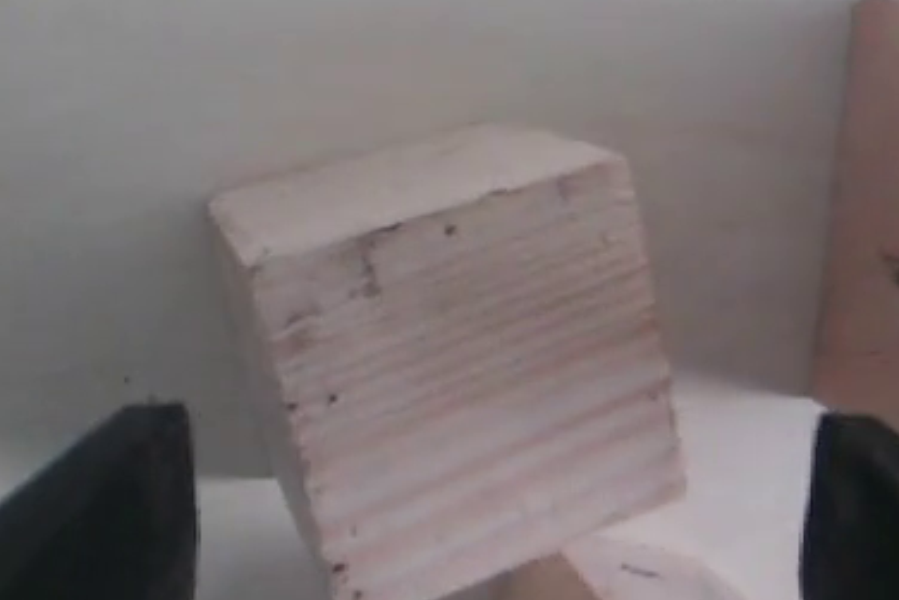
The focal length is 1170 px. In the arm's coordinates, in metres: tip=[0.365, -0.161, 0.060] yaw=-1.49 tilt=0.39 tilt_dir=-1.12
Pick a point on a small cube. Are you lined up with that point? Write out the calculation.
Small cube: pixel (445, 302)
Going straight down, the gripper lands at: (429, 388)
Offset right in the image ≈ 0.003 m
Offset up in the image ≈ 0.010 m
Image right, in the arm's axes = (cos(yaw), sin(yaw)) = (cos(-1.49), sin(-1.49)) = (0.081, -0.997)
Image up, in the arm's axes = (-sin(yaw), cos(yaw)) = (0.997, 0.081)
Move = offset right × image right + offset up × image up = 0.003 × (0.081, -0.997) + 0.010 × (0.997, 0.081) = (0.010, -0.002) m
Target = tip + move = (0.365, -0.161) + (0.010, -0.002) = (0.375, -0.163) m
Length of the move = √(0.010² + (-0.002)²) = 0.010 m
Lined up (within 0.02 m)? 0.010 < 0.02, so yes
